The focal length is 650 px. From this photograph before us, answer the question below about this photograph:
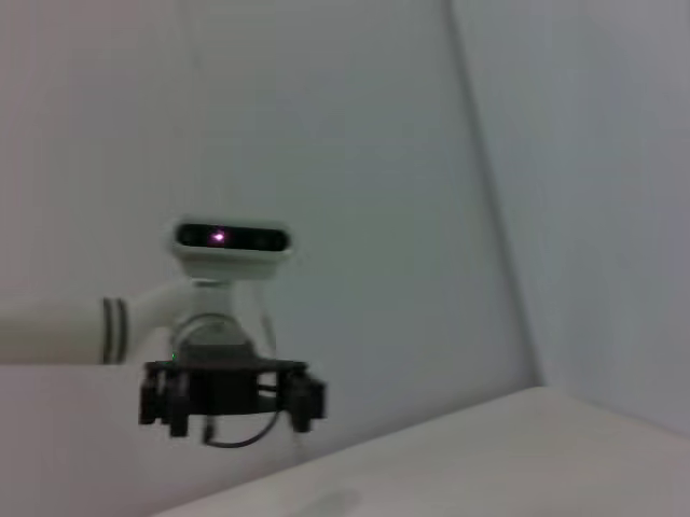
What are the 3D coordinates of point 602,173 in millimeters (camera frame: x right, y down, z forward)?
(263, -91, 692)

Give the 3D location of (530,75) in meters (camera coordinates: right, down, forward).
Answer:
(0.209, -0.215, 0.767)

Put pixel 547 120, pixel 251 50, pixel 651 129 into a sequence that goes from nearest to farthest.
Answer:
pixel 651 129, pixel 547 120, pixel 251 50

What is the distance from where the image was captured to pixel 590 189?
0.718 m

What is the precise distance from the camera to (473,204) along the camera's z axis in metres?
0.962

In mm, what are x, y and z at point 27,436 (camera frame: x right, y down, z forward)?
(-412, 225, 836)

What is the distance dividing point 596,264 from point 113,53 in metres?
0.645

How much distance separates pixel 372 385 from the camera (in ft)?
3.169

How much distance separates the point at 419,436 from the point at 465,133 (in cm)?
43.9

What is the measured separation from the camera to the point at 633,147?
636 mm

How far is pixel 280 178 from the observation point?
35.74 inches

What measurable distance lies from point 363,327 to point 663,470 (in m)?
0.439

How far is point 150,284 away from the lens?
865 mm

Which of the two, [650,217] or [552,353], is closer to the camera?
[650,217]

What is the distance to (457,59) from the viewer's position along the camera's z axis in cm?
93.4

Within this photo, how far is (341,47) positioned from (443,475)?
0.580m

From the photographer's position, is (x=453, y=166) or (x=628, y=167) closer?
(x=628, y=167)

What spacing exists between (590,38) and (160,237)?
0.567 meters

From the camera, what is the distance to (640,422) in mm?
751

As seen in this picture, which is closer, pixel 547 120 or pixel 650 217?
pixel 650 217

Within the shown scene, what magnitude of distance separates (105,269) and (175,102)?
0.775 feet

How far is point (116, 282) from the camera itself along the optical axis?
85.5 cm

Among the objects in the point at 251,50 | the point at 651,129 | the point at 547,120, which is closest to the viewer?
the point at 651,129
